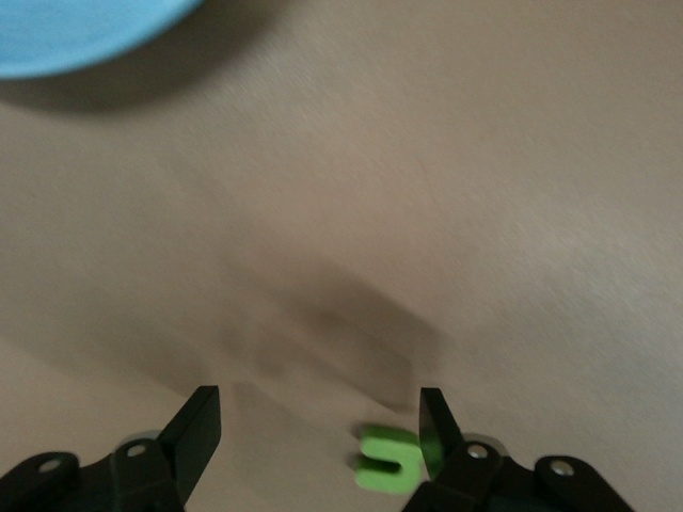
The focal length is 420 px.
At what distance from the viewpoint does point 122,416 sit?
172 mm

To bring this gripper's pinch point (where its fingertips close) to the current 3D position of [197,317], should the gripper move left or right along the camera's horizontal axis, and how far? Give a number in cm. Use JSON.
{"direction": "left", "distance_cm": 4.7}

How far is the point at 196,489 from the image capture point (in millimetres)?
177

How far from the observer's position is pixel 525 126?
13.8cm

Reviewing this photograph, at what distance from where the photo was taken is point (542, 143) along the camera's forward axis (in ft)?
0.46

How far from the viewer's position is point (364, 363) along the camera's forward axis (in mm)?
160

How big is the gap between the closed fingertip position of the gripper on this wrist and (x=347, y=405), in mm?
12

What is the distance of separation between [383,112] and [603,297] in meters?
0.10

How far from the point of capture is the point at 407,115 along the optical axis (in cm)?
14.0

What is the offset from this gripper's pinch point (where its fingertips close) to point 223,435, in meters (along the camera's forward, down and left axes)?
(0.007, 0.011, 0.040)

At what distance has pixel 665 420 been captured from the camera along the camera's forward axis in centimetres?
15.7

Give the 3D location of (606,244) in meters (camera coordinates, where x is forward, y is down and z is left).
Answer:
(0.144, -0.006, -0.092)

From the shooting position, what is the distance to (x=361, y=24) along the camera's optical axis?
13.4 cm

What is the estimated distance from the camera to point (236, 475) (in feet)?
0.57

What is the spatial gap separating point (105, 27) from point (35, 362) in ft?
0.44

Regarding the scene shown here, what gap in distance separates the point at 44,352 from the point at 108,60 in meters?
0.12

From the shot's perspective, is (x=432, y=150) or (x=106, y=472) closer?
(x=106, y=472)

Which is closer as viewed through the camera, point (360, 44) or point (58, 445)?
point (360, 44)

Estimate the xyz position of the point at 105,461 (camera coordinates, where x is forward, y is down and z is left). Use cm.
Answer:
(11.3, 5.5, 6.6)

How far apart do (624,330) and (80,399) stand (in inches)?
8.54

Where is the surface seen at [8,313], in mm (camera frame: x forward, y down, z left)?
(165, 21, 136)

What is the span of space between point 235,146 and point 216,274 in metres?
0.05

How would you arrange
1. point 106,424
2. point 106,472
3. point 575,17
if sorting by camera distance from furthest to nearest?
point 106,424 > point 575,17 > point 106,472

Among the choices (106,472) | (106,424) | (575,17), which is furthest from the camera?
(106,424)

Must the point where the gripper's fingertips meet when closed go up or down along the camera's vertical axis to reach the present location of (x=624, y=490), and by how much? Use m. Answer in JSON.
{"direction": "down", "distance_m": 0.030}

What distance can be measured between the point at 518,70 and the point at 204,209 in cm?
11.8
